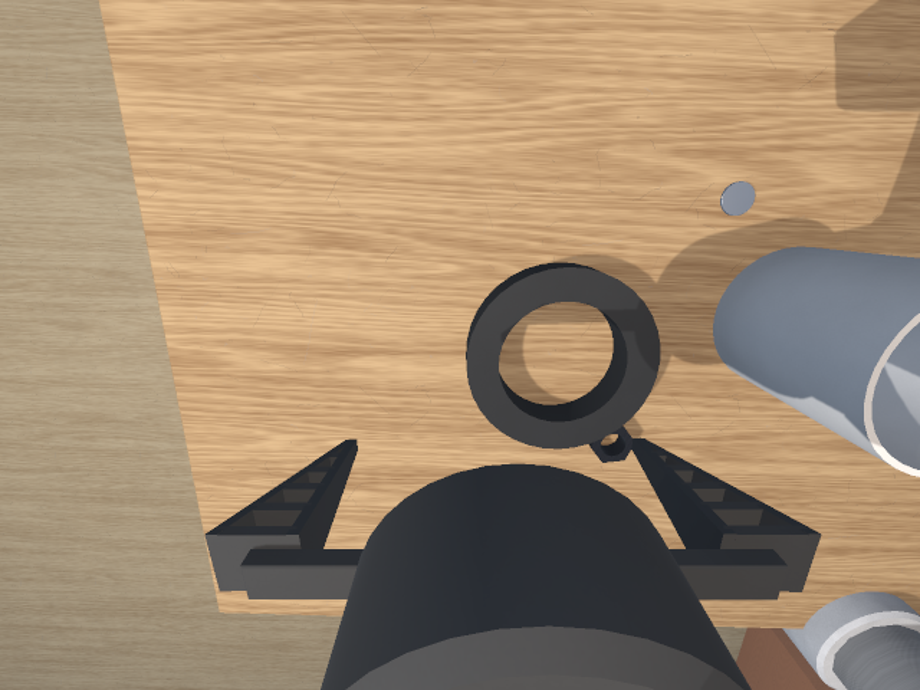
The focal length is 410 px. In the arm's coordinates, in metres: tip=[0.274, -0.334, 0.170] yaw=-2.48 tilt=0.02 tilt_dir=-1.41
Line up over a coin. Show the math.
Coin: at (738, 199)
Going straight down, the gripper lands at: (482, 361)
Error right in the picture ≈ 0.147 m
Error up in the picture ≈ 0.090 m
Picture right, in the arm's axes = (cos(yaw), sin(yaw)) = (cos(-2.48), sin(-2.48)) = (-0.789, -0.614)
Picture up, in the arm's axes = (-sin(yaw), cos(yaw)) = (0.614, -0.789)
Move = error right * picture right + error up * picture up = 0.147 * (-0.789, -0.614) + 0.090 * (0.614, -0.789) = (-0.061, -0.161) m
New position = tip + move = (0.274, -0.334) + (-0.061, -0.161) = (0.213, -0.495) m
Length of the move = sqrt((-0.061)^2 + (-0.161)^2) = 0.172 m
Lined up before moving (within 0.02 m)? 0.172 >= 0.02, so no
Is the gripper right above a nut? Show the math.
Nut: at (614, 447)
Going straight down, the gripper lands at: (482, 361)
Error right in the picture ≈ 0.091 m
Error up in the picture ≈ -0.071 m
Picture right, in the arm's axes = (cos(yaw), sin(yaw)) = (cos(-2.48), sin(-2.48)) = (-0.789, -0.614)
Picture up, in the arm's axes = (-sin(yaw), cos(yaw)) = (0.614, -0.789)
Move = error right * picture right + error up * picture up = 0.091 * (-0.789, -0.614) + (-0.071) * (0.614, -0.789) = (-0.115, 0.000) m
New position = tip + move = (0.274, -0.334) + (-0.115, 0.000) = (0.159, -0.334) m
Length of the move = sqrt((-0.115)^2 + 0.000^2) = 0.115 m
Lined up (within 0.02 m)? 0.115 >= 0.02, so no
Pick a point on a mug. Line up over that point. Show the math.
Mug: at (833, 342)
Going straight down, the gripper lands at: (482, 361)
Error right in the picture ≈ 0.148 m
Error up in the picture ≈ 0.029 m
Picture right, in the arm's axes = (cos(yaw), sin(yaw)) = (cos(-2.48), sin(-2.48)) = (-0.789, -0.614)
Picture up, in the arm's axes = (-sin(yaw), cos(yaw)) = (0.614, -0.789)
Move = error right * picture right + error up * picture up = 0.148 * (-0.789, -0.614) + 0.029 * (0.614, -0.789) = (-0.099, -0.114) m
New position = tip + move = (0.274, -0.334) + (-0.099, -0.114) = (0.175, -0.448) m
Length of the move = sqrt((-0.099)^2 + (-0.114)^2) = 0.151 m
Lined up before moving (within 0.02 m)? 0.151 >= 0.02, so no
